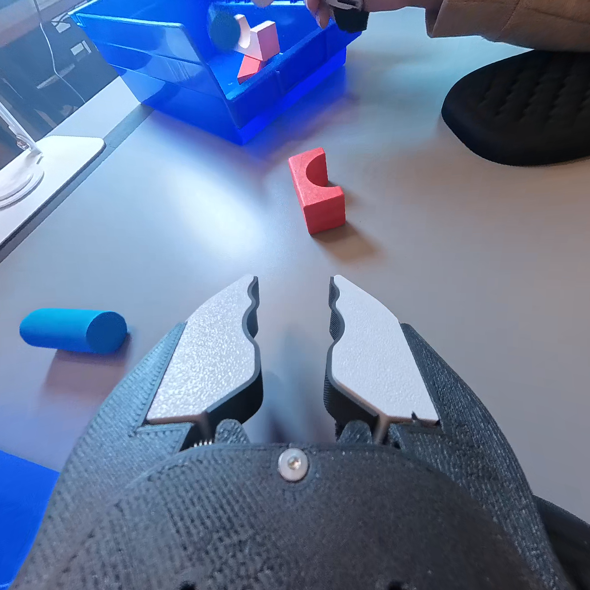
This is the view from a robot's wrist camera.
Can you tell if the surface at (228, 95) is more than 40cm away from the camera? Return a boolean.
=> False
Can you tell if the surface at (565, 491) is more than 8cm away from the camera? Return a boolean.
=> True
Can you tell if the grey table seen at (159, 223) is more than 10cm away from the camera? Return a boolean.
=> True
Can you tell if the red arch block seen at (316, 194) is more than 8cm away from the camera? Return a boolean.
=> True
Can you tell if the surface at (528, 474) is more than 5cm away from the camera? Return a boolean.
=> True
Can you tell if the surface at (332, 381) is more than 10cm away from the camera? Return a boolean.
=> False
